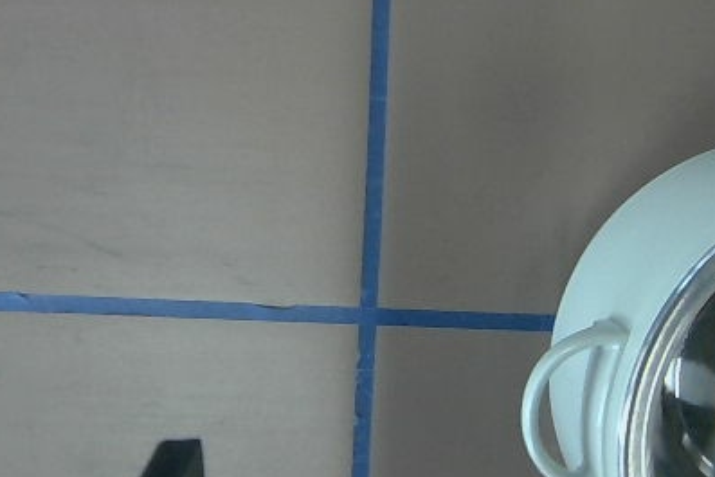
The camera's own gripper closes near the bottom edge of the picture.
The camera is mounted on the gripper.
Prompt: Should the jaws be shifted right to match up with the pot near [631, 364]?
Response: Yep

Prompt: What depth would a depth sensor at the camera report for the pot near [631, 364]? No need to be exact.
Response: 34cm

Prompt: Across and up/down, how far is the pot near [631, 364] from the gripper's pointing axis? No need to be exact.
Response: Right 9cm / down 5cm

